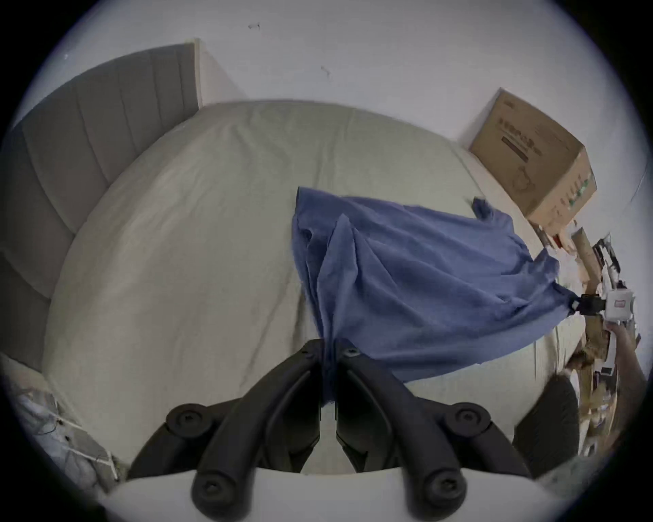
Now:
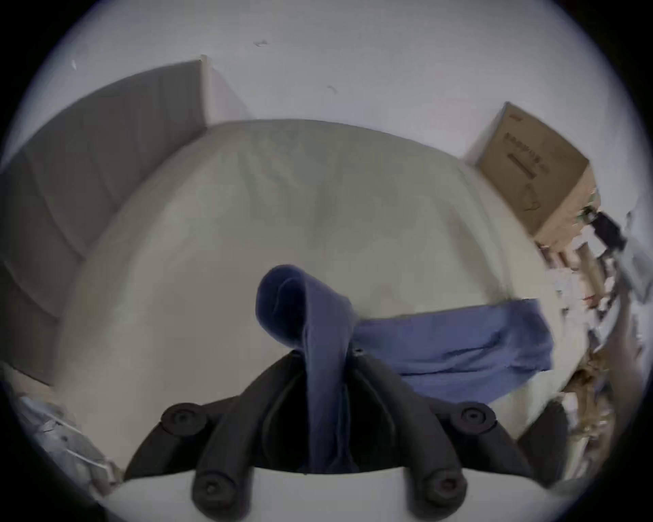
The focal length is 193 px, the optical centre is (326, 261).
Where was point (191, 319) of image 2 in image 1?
[178, 275]
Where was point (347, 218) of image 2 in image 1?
[342, 180]
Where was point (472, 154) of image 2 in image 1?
[466, 137]
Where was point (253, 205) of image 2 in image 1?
[247, 169]
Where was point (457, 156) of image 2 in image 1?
[451, 138]
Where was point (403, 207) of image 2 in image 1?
[398, 175]
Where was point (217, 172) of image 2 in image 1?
[210, 144]
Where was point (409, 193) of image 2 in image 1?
[403, 164]
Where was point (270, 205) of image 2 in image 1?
[265, 169]
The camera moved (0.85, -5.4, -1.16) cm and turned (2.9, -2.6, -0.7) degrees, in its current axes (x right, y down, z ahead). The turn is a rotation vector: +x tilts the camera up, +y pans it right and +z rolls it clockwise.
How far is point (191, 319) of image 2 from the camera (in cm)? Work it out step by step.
In image 1: (178, 275)
Lens distortion: too large to triangulate
Depth ≈ 21.7 cm
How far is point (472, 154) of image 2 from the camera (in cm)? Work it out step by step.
In image 1: (466, 137)
Lens distortion: too large to triangulate
Depth ≈ 81.3 cm
